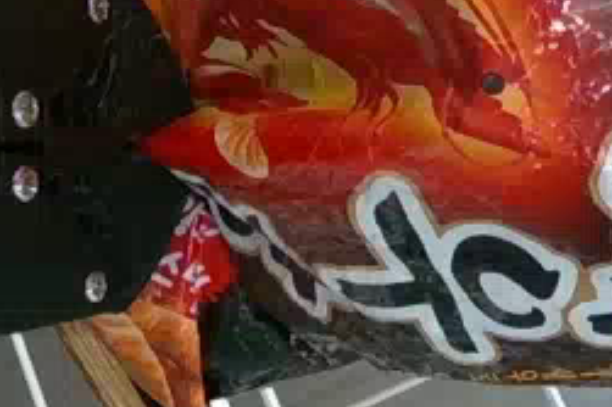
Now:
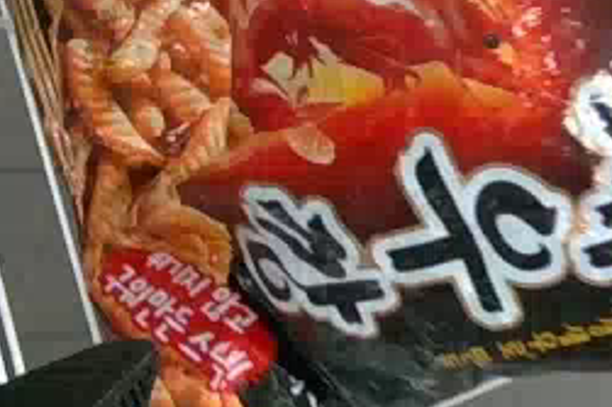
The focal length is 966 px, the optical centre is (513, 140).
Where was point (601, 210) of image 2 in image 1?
moved
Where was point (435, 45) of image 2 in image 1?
moved
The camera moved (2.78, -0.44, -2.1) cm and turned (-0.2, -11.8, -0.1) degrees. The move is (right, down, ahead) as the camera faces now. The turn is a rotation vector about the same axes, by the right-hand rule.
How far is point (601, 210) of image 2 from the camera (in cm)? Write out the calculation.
Match in image 1: it moved, so can't triangulate
Depth ~ 20.1 cm
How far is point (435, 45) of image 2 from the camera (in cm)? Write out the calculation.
Match in image 1: it moved, so can't triangulate
Depth ~ 21.0 cm
